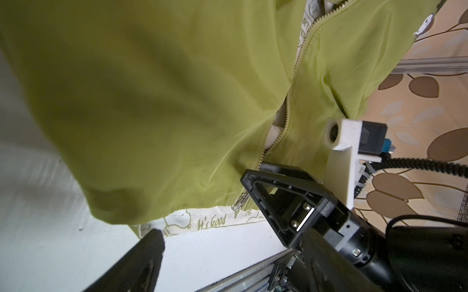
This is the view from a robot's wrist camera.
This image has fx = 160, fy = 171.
horizontal and vertical gripper correction for the green cloth seen at (x=156, y=84)	4.2cm left; 7.6cm up
the pale toothed zipper seen at (x=267, y=152) left/right of gripper	Right
gripper approach distance the pale toothed zipper seen at (x=267, y=152)	13.4cm
gripper approach distance the green cloth seen at (x=156, y=84)	3.6cm
